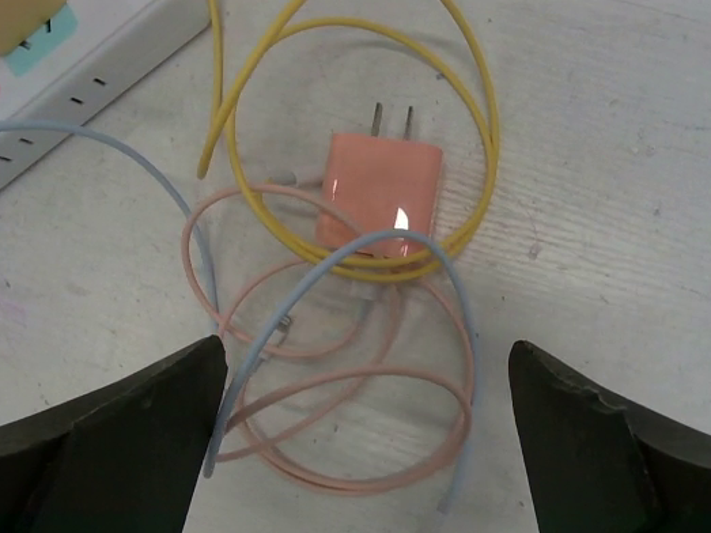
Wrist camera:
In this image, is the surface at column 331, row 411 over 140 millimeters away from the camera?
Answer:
Yes.
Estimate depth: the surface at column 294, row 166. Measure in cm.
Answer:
Approximately 22.5 centimeters.
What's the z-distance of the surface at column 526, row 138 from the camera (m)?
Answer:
The camera is 0.204 meters from the surface at column 526, row 138.
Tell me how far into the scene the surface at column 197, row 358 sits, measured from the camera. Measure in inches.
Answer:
5.3 inches, roughly.
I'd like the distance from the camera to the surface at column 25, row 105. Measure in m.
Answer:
Its depth is about 0.219 meters.
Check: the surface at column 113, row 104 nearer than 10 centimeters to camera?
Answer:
No.
